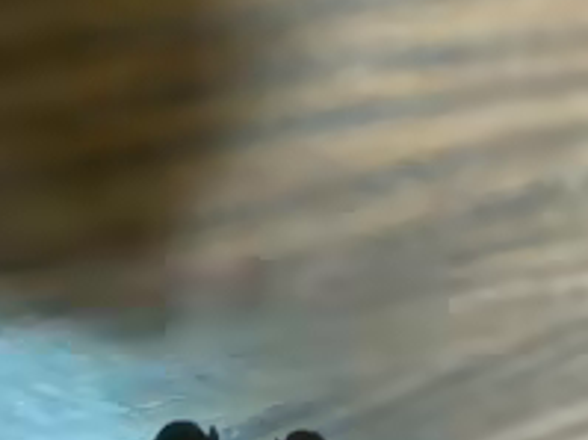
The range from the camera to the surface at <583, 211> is 0.12 m.
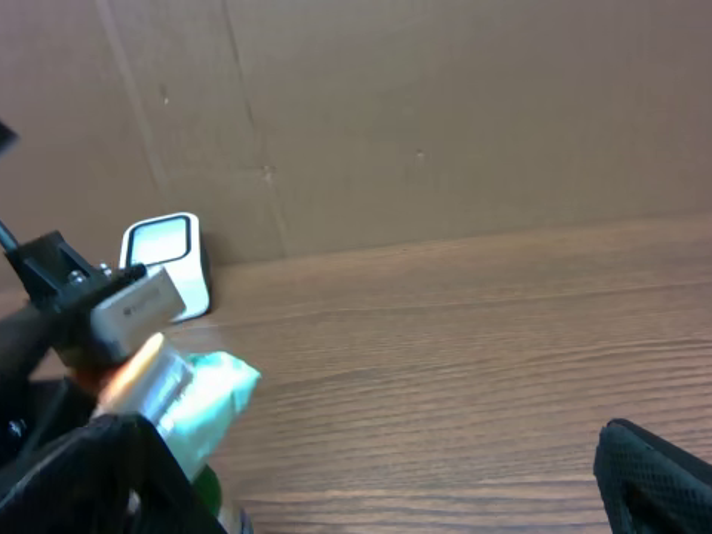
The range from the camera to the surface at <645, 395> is 0.33 m.
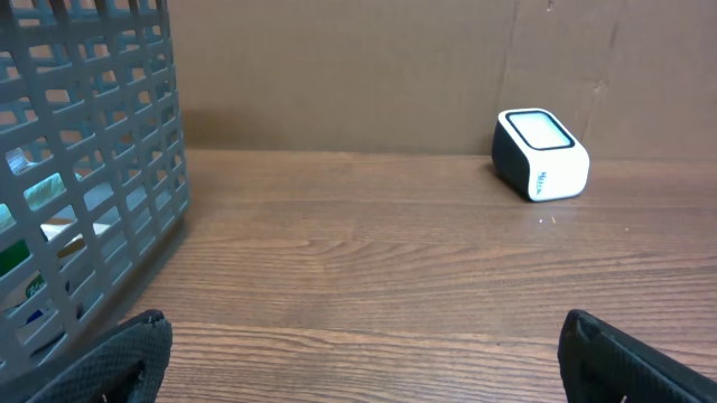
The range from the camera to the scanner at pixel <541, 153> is 0.46 m.
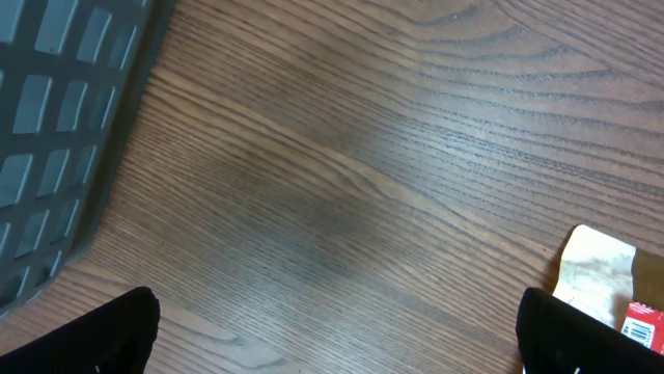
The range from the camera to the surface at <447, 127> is 0.23 m.
